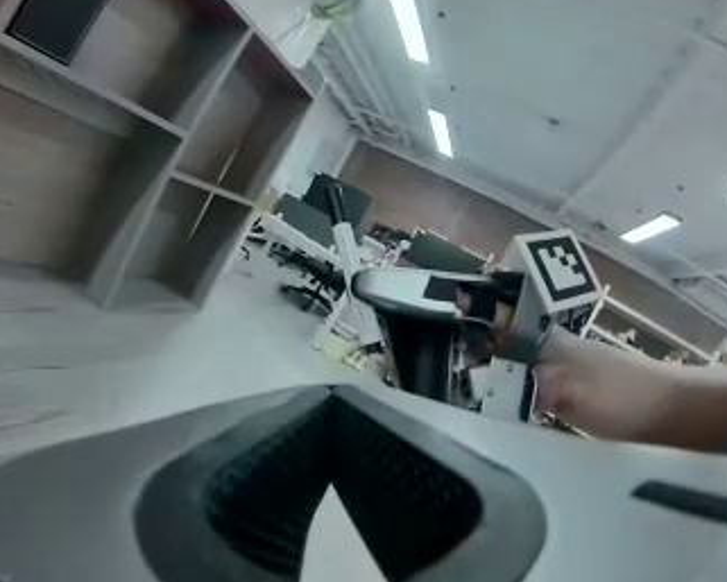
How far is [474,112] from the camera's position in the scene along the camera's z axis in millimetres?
2784

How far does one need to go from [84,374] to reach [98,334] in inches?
3.21

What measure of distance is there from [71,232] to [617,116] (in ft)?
9.424

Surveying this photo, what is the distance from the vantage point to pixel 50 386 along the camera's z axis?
0.282 metres

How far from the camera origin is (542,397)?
257mm

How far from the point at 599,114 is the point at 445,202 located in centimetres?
219.6

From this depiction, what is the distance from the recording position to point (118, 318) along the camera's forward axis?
1.461 ft

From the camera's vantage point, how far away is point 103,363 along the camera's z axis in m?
0.362

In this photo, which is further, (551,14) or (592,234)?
(592,234)

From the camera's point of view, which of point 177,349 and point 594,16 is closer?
point 177,349

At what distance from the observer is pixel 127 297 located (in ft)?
1.646

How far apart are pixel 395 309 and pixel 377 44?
2.911 meters

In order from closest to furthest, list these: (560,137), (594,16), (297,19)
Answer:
(297,19) → (594,16) → (560,137)

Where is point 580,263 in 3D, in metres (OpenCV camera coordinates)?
(0.168, -0.016, 0.244)

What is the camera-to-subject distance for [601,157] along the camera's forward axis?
2442mm

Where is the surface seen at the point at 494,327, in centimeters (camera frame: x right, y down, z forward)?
(9.6, 2.8, 24.8)

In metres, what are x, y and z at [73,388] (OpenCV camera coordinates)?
(-0.314, 0.121, 0.304)

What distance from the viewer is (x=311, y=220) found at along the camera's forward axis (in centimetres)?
232.0

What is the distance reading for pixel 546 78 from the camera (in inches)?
74.69

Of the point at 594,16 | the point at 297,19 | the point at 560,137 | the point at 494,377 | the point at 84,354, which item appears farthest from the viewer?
the point at 560,137

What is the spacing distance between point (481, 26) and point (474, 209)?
246.1 cm

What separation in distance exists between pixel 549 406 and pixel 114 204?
55.8 cm

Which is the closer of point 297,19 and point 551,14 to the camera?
point 297,19
